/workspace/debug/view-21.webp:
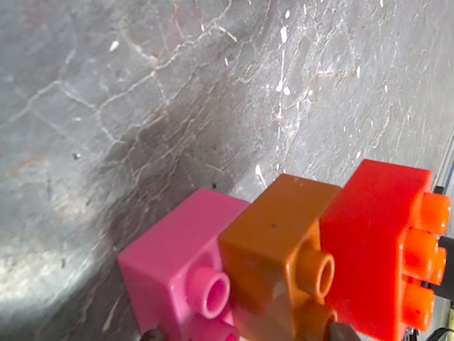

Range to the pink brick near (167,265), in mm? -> 84mm
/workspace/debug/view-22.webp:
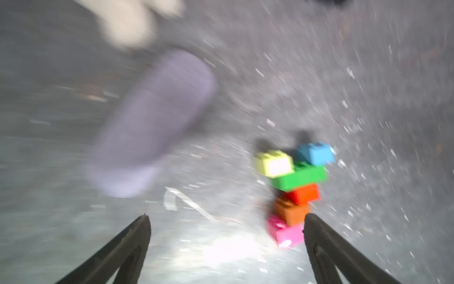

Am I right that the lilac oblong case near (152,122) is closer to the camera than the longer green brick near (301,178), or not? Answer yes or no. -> yes
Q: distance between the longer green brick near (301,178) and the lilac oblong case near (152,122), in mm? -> 178mm
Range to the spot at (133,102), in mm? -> 153mm
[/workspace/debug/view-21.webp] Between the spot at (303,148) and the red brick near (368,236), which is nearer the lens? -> the red brick near (368,236)
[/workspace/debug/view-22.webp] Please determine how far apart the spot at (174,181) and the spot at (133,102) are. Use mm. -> 94mm
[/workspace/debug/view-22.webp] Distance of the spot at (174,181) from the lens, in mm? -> 191mm
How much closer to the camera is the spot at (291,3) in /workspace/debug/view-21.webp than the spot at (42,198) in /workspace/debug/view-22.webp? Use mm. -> 29mm
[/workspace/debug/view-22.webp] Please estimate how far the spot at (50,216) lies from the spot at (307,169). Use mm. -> 283mm
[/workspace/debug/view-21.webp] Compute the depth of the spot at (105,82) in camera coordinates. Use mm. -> 80mm
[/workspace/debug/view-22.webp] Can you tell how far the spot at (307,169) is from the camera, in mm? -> 196mm
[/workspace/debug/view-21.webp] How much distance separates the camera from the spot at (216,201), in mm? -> 100mm
